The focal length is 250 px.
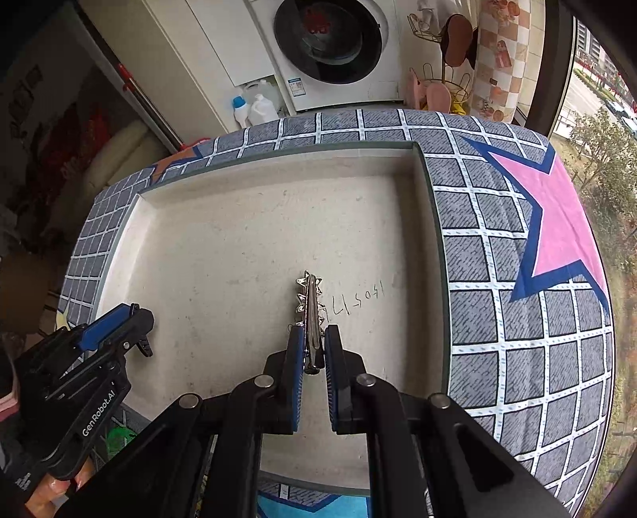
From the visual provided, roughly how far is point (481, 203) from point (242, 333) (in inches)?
7.83

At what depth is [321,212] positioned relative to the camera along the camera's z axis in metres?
0.177

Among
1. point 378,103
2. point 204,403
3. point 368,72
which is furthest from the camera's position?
point 378,103

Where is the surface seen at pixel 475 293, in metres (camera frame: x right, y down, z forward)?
(0.102, 0.014, 0.128)

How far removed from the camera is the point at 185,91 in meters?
0.700

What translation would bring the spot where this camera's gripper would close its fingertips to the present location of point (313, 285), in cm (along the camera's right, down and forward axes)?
(0.0, -2.8, 1.8)

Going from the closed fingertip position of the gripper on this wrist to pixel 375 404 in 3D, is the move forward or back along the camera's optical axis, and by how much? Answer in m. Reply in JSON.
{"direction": "back", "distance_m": 0.067}

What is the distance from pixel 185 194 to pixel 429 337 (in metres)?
0.248

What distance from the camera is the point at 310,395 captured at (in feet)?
0.427

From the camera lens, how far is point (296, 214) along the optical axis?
18.2cm

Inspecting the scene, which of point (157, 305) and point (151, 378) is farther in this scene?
point (157, 305)

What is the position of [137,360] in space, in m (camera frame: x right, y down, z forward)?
(-0.160, 0.080, 0.172)

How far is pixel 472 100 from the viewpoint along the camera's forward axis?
0.556 m

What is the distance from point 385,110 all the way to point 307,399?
10.41 inches

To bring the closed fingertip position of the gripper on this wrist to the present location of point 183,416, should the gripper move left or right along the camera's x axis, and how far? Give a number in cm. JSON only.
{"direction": "left", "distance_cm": 3.9}

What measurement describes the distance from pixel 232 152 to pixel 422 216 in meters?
0.211

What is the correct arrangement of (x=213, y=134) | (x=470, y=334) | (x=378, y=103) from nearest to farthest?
(x=470, y=334), (x=213, y=134), (x=378, y=103)

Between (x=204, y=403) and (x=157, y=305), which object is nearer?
(x=204, y=403)

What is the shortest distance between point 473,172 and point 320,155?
12.8 cm

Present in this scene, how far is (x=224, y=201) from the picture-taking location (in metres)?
0.211

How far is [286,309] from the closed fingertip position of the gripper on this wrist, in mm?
33

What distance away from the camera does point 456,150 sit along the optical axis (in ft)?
0.561

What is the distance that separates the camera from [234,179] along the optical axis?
0.656 ft

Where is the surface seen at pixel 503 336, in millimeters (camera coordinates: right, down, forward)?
(117, 39, 113)

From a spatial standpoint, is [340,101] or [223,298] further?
[340,101]

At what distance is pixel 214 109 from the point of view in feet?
2.766

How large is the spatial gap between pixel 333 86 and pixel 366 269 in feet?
3.991
